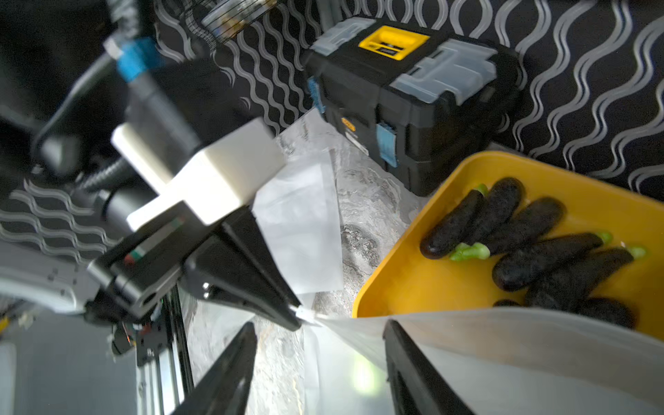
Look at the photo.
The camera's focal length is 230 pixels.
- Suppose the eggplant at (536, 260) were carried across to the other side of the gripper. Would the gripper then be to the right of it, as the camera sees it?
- yes
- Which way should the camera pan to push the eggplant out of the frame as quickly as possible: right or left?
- left
